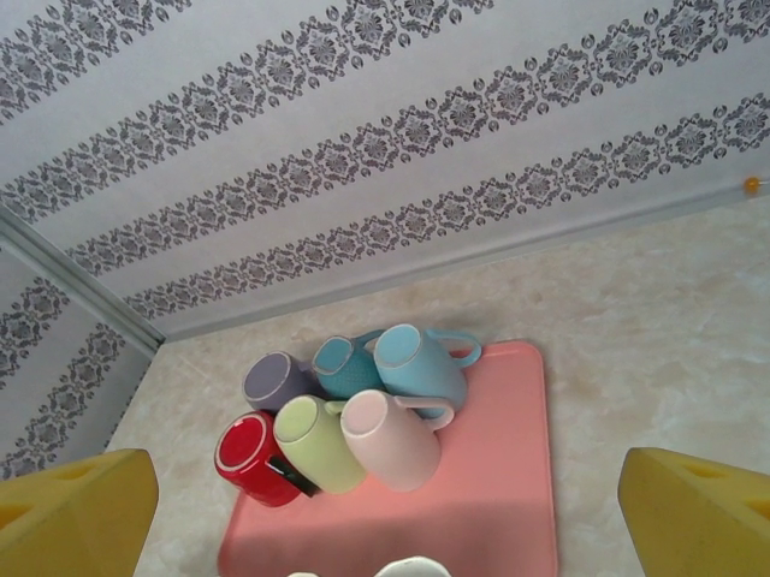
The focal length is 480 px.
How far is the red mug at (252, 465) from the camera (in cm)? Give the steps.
Actual size ≈ 11.0 cm
Edges: (235, 419), (269, 507)
Apparent size = √((269 - 235)² + (507 - 419)²) = 94 px
Distance = focal length × actual size / apparent size = 480 × 11.0 / 94 = 56.2 cm
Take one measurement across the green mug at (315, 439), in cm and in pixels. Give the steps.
Actual size ≈ 11.7 cm
Edges: (301, 395), (332, 493)
Apparent size = √((332 - 301)² + (493 - 395)²) = 103 px
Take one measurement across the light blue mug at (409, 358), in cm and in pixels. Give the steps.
Actual size ≈ 10.3 cm
Edges: (374, 349), (460, 371)
Apparent size = √((460 - 374)² + (371 - 349)²) = 89 px
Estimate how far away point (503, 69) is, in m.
0.527
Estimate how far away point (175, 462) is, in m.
0.699
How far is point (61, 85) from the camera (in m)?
0.605
